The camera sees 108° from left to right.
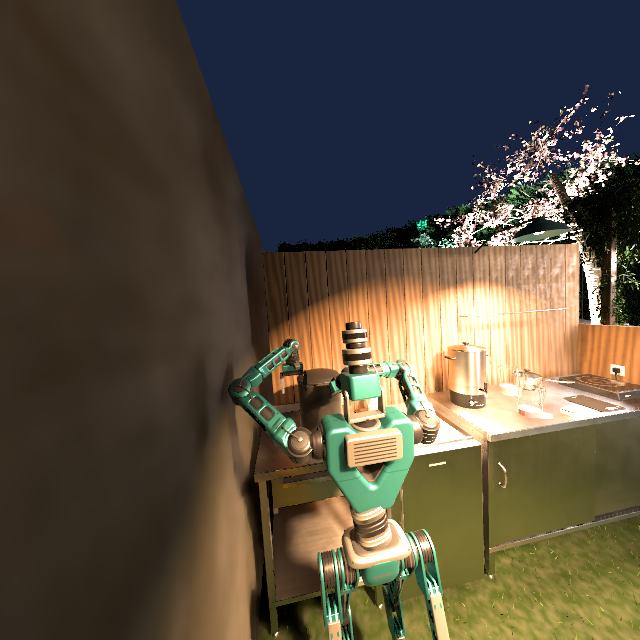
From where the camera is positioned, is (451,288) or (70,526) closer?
(70,526)

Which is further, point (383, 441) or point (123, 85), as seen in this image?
point (383, 441)

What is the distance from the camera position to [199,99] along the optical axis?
853 mm

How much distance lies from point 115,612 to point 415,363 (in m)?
1.830

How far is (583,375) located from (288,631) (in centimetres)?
263.3

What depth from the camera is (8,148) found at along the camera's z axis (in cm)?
22.6

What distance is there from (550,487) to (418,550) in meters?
1.239

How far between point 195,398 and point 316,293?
3.828 ft

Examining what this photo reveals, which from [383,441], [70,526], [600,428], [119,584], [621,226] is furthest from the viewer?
[621,226]

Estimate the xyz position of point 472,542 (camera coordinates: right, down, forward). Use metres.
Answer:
(0.853, 1.245, 1.285)

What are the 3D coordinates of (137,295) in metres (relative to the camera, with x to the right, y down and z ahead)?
(-0.324, -0.044, 0.408)

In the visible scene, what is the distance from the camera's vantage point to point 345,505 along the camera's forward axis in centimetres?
166.6

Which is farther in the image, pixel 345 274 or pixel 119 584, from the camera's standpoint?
pixel 345 274

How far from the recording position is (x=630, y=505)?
4.953 ft

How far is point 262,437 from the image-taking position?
1359mm

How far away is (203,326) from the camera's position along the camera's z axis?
723 millimetres

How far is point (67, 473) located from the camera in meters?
0.261

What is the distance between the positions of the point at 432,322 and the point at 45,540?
1.987 m

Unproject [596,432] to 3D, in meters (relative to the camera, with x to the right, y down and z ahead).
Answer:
(1.726, 0.702, 1.434)

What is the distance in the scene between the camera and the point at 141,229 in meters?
0.434

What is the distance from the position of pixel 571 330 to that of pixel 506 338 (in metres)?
0.664

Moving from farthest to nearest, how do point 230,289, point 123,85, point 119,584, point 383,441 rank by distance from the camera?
point 230,289 → point 383,441 → point 123,85 → point 119,584

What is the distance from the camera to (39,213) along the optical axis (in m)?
0.251
